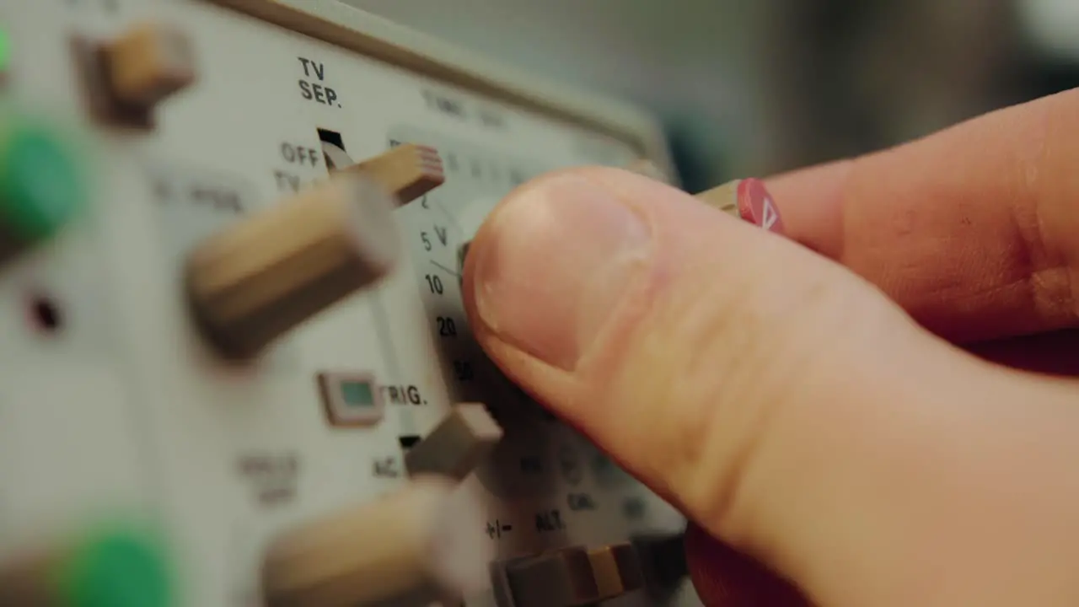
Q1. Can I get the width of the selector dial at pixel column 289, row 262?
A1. 0.8 centimeters

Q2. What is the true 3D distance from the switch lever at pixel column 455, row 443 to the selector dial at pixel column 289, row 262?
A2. 2.2 centimeters

